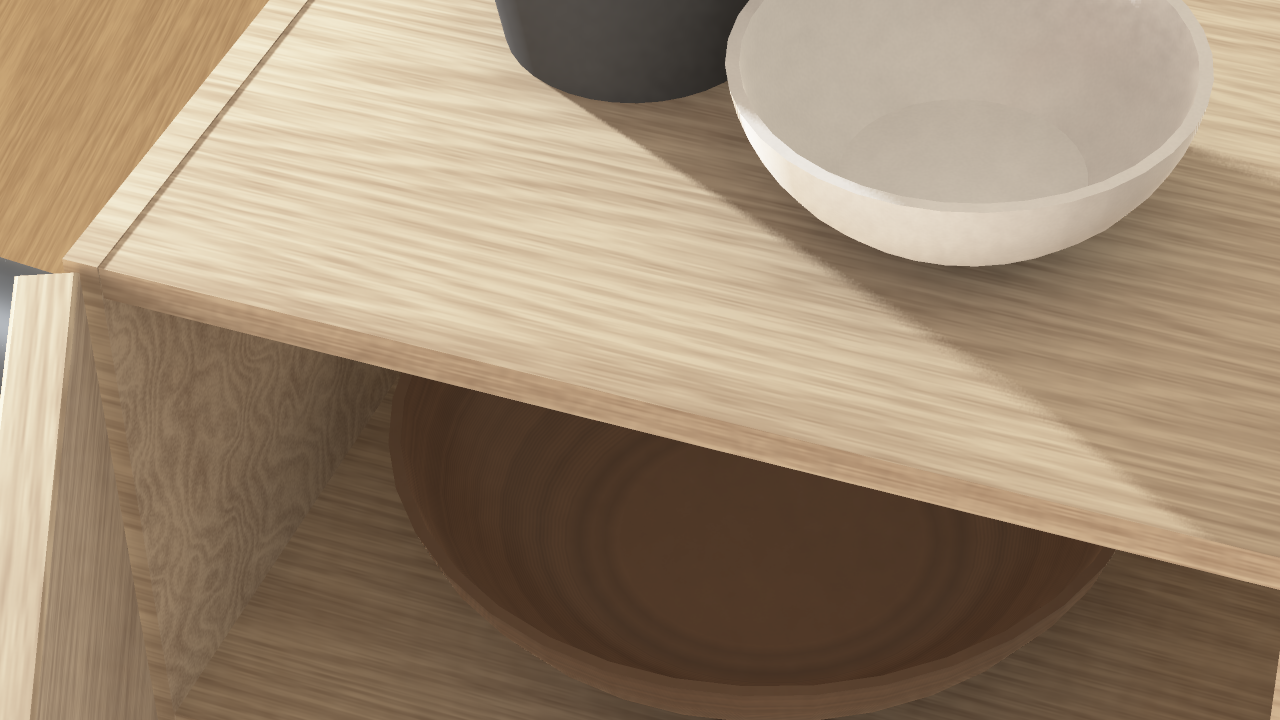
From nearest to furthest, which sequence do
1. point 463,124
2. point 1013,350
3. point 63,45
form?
point 1013,350 → point 463,124 → point 63,45

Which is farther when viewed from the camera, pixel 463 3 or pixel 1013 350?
pixel 463 3

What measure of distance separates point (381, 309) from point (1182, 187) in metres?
0.179

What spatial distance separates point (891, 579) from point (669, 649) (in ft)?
0.199

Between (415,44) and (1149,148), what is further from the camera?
(415,44)

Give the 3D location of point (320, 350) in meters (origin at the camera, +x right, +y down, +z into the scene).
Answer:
(-0.069, -0.002, 0.736)

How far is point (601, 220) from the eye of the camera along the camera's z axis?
2.471ft

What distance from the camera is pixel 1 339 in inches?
50.23

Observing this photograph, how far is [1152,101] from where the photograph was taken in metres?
0.751

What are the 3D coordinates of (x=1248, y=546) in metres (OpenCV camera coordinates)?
(0.119, 0.037, 0.672)

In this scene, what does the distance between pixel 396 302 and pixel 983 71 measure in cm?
14.7

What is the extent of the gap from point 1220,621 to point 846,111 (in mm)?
178

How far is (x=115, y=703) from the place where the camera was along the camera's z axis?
763 millimetres

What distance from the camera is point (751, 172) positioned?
0.764 metres

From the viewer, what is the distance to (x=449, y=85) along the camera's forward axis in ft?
2.597

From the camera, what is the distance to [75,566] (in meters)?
0.713

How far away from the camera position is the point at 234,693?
0.844m
